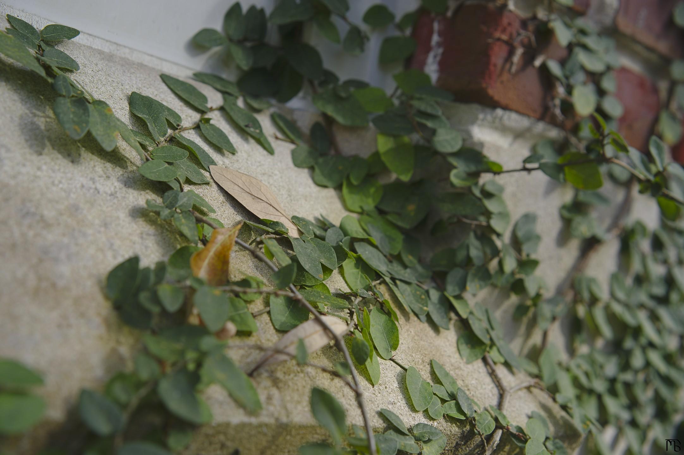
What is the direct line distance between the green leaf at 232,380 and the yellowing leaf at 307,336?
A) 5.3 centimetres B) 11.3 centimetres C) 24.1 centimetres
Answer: A
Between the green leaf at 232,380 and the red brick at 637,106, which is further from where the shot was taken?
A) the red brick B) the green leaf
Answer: A
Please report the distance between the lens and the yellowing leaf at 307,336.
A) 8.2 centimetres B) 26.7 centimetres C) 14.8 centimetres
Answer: B
